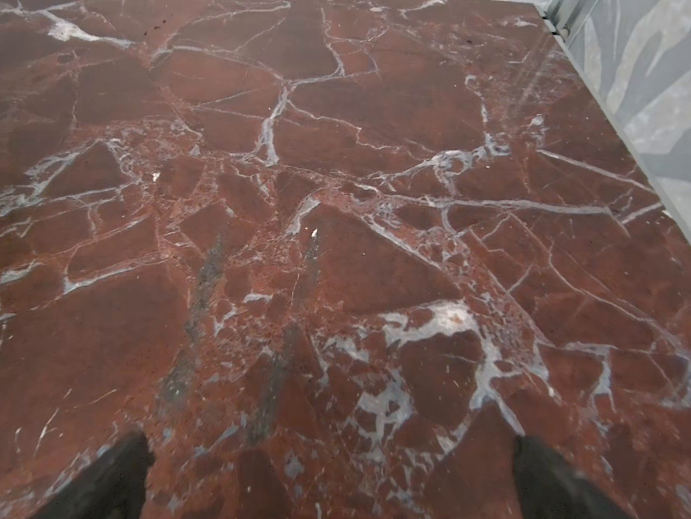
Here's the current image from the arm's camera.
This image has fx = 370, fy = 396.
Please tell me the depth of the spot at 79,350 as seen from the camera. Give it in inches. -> 6.5 inches
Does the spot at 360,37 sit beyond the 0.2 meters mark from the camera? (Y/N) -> Y
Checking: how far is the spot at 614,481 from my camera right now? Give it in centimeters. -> 17.5 centimeters
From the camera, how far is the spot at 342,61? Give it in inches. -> 11.8 inches
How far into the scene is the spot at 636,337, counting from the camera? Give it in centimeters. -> 21.3 centimeters
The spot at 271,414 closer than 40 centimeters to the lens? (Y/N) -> Y
